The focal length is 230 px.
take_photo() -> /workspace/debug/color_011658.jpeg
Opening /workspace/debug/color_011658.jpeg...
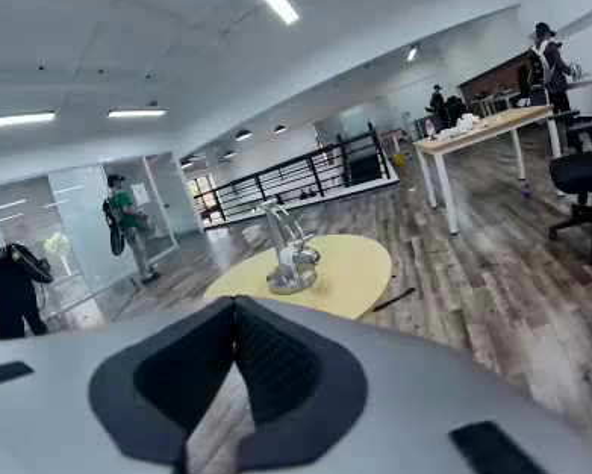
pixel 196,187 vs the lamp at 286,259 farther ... pixel 196,187
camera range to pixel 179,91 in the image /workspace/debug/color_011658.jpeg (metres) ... 4.22
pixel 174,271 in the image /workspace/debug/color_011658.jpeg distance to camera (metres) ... 3.38
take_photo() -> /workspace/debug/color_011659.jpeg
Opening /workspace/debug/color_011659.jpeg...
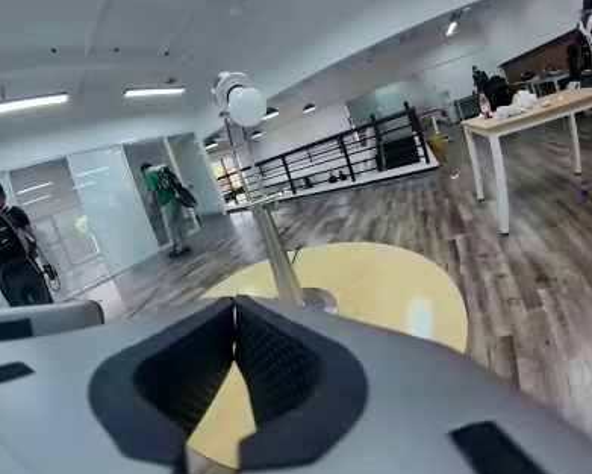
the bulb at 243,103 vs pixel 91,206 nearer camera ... bulb at 243,103
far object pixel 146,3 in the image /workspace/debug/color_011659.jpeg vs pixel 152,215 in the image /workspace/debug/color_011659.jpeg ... pixel 152,215 in the image /workspace/debug/color_011659.jpeg
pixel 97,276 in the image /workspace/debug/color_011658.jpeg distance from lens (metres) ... 3.35
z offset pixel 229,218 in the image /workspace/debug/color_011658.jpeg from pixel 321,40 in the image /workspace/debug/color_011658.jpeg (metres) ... 2.61
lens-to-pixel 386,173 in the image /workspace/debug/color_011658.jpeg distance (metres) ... 4.00
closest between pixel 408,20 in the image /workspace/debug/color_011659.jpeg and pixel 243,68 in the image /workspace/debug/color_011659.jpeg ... pixel 408,20 in the image /workspace/debug/color_011659.jpeg
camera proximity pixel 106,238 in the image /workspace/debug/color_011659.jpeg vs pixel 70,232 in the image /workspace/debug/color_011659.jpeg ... pixel 70,232 in the image /workspace/debug/color_011659.jpeg
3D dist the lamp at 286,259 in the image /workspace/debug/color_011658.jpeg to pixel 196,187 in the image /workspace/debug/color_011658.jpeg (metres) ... 5.94
